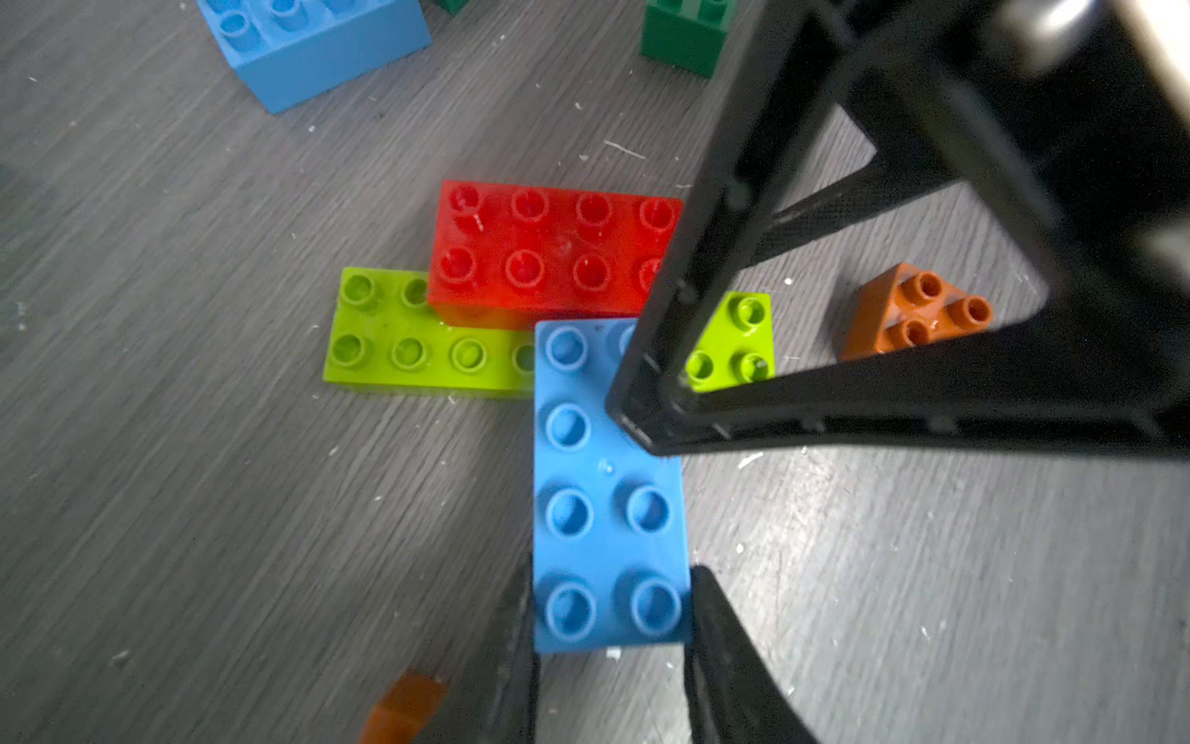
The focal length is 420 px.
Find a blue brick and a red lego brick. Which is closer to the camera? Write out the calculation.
Blue brick: at (609, 507), depth ≈ 8.4 cm
Red lego brick: at (539, 254), depth ≈ 10.7 cm
Compare the depths: 8.4 < 10.7
Answer: blue brick
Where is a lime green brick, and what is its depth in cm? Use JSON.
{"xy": [394, 349], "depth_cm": 11.3}
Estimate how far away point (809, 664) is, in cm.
12.3
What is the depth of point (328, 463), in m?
0.124
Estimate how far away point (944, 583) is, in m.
0.132
